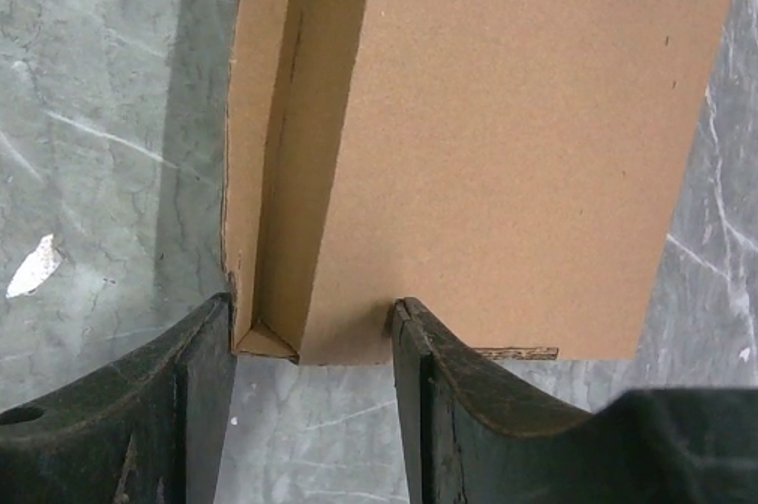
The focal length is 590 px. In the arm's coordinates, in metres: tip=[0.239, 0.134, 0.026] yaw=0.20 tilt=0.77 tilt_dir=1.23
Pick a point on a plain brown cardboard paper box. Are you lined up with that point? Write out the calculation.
Plain brown cardboard paper box: at (473, 60)
Spot straight below the gripper: (324, 302)
Offset right in the picture ≈ 0.037 m
Offset up in the picture ≈ 0.060 m
Picture right, in the arm's axes = (cos(yaw), sin(yaw)) = (cos(0.20), sin(0.20)) = (0.980, 0.199)
Picture up, in the arm's axes = (-sin(yaw), cos(yaw)) = (-0.199, 0.980)
Move = offset right × picture right + offset up × picture up = 0.037 × (0.980, 0.199) + 0.060 × (-0.199, 0.980) = (0.024, 0.066) m
Goal = tip + move = (0.239, 0.134) + (0.024, 0.066) = (0.263, 0.200) m
Distance to move = √(0.024² + 0.066²) = 0.070 m
Lined up (within 0.02 m)? 0.070 ≥ 0.02, so no
